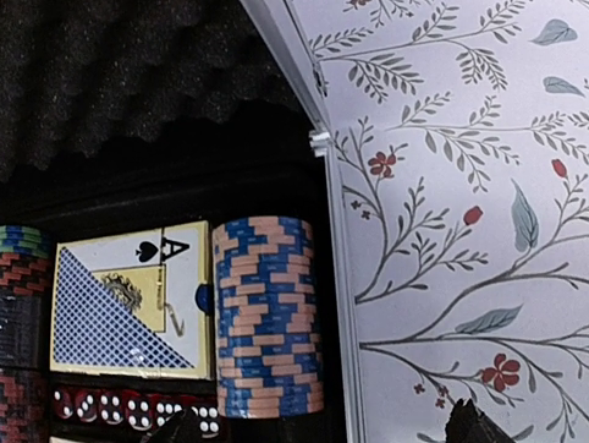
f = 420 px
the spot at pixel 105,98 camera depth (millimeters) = 138
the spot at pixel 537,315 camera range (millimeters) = 150
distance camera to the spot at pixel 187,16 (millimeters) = 99
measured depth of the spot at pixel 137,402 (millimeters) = 160
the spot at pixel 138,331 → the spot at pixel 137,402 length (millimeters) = 31
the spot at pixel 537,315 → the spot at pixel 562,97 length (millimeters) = 111
